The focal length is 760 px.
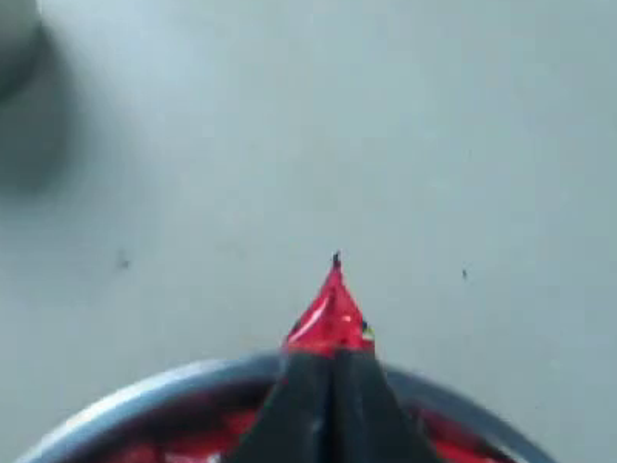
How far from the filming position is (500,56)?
1.004ft

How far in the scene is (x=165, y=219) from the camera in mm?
276

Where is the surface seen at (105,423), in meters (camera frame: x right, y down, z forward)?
(-0.057, 0.054, 0.221)

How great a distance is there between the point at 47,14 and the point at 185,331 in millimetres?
135

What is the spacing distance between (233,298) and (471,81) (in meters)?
0.128

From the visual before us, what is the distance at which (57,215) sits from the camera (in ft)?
0.899

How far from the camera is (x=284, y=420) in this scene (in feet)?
0.308

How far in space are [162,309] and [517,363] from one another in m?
0.127

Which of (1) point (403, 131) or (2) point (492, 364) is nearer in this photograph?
(2) point (492, 364)

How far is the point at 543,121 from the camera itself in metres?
0.299

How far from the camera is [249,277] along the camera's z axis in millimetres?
273

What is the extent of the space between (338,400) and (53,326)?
0.188m

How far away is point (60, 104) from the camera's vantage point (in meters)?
0.285

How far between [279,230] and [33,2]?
0.122 meters

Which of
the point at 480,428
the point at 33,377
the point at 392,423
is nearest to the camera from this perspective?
the point at 392,423

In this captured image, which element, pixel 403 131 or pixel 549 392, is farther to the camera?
pixel 403 131

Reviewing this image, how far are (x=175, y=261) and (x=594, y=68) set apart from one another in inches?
7.31

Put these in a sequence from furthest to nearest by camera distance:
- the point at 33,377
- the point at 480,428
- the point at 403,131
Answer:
1. the point at 403,131
2. the point at 33,377
3. the point at 480,428

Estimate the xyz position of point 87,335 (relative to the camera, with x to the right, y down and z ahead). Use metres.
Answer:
(-0.075, 0.035, 0.263)

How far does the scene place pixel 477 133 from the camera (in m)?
0.295

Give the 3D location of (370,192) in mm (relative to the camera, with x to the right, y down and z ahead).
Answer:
(24, -15, 285)

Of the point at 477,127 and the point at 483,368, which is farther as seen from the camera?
the point at 477,127

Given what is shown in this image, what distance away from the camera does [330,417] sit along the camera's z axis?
96mm
